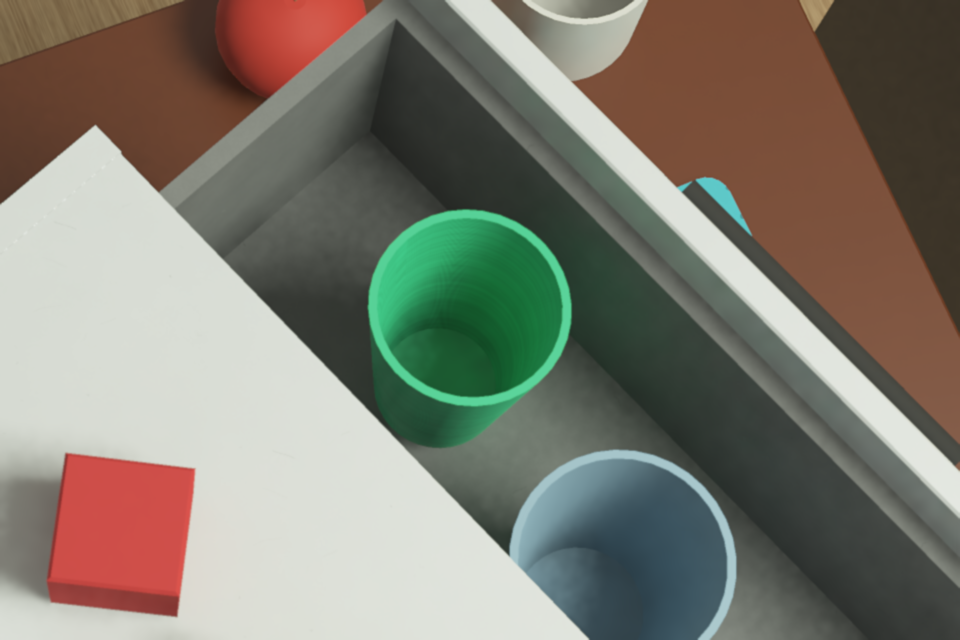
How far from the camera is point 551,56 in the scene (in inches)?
57.23

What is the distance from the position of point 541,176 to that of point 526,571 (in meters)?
0.163

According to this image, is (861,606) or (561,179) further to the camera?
(861,606)

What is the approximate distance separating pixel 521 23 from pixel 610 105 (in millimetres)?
84

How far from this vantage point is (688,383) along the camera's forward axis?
1014 millimetres

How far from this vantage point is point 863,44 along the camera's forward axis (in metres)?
2.023

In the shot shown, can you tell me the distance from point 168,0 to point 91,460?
158.5 centimetres

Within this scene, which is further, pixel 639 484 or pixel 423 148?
pixel 423 148

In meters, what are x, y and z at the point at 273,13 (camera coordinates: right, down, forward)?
(-0.107, -0.158, 1.401)

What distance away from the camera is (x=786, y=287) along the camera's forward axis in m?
1.014

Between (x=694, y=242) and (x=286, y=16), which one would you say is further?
(x=286, y=16)

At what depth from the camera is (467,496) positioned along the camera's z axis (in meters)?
1.059

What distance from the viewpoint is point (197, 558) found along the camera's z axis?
2.870 ft

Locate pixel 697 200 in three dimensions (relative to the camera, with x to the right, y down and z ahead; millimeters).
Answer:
(82, -45, 1019)

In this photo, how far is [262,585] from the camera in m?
0.875

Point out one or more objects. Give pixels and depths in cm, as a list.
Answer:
- cup (463,324): 106.4 cm

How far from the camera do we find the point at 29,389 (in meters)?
0.883

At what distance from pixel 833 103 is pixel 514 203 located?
520 millimetres
